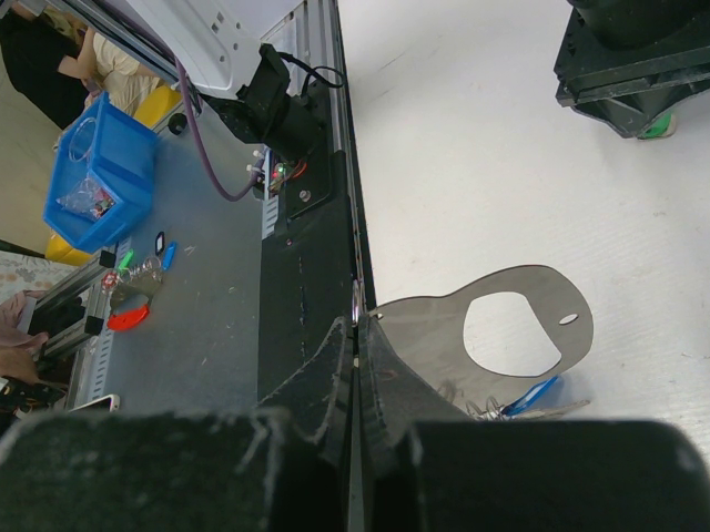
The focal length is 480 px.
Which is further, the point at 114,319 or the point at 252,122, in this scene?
the point at 114,319

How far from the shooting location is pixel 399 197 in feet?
1.518

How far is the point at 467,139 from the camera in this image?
0.438 meters

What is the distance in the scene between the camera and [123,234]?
83.1 cm

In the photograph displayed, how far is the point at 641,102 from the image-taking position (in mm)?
261

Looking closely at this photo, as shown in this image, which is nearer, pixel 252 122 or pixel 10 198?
pixel 252 122

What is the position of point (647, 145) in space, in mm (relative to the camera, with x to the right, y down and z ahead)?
(205, -85, 332)

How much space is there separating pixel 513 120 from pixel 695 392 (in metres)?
0.254

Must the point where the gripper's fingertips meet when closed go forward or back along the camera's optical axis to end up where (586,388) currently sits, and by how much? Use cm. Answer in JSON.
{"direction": "forward", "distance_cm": 14.8}

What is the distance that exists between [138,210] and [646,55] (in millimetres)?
758

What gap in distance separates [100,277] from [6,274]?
1.684m

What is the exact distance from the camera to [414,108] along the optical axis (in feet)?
1.634

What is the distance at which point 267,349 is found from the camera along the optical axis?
1.635ft

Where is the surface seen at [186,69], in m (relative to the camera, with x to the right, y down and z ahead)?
(-0.162, -0.189, 0.463)

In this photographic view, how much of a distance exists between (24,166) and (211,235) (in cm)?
228.4

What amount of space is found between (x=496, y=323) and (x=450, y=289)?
1.94 inches

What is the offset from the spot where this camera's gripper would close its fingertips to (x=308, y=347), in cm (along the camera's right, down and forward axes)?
(-4.5, 5.9, 31.2)

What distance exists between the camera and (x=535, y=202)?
0.371m

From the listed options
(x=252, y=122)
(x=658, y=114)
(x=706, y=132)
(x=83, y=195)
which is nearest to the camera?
(x=658, y=114)

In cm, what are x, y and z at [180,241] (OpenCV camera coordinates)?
(-25.7, -3.7, 70.8)

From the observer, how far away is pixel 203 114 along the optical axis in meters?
0.818

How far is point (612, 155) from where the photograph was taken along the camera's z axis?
345mm

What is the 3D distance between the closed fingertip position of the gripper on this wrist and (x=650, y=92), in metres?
0.218

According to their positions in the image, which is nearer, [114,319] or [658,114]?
[658,114]

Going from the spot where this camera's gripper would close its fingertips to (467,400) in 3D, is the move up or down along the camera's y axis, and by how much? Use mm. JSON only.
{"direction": "down", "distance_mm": 78}

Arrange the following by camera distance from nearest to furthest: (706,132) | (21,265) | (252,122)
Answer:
(706,132) < (252,122) < (21,265)

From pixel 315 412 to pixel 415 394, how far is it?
0.020m
